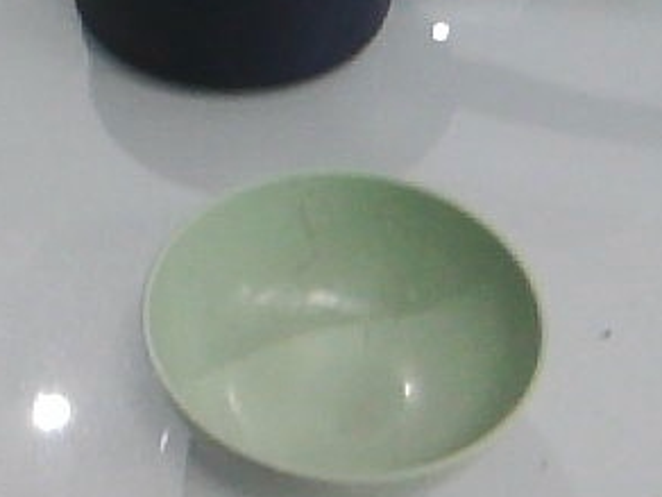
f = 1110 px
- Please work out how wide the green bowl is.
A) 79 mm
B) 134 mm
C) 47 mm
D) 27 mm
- B) 134 mm
